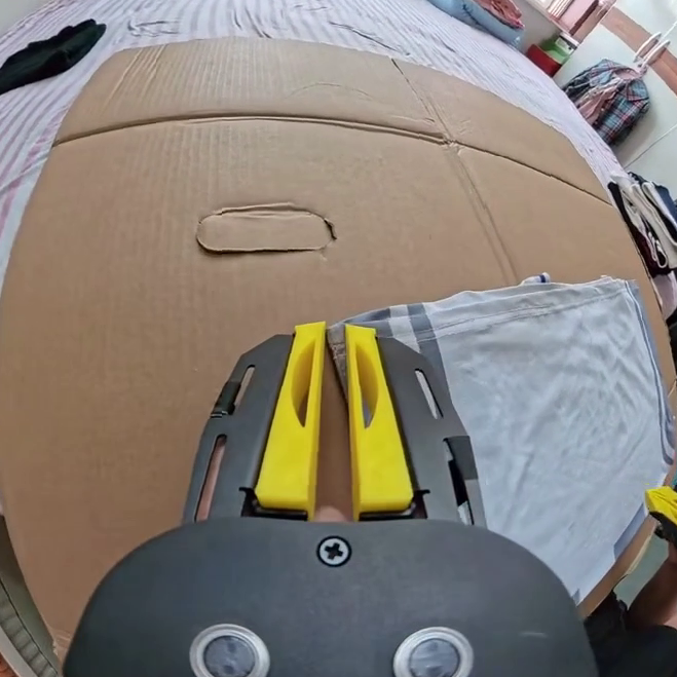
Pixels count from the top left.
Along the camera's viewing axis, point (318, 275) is 251 mm out.
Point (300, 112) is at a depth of 305 mm.
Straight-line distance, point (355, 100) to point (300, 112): 104 mm.
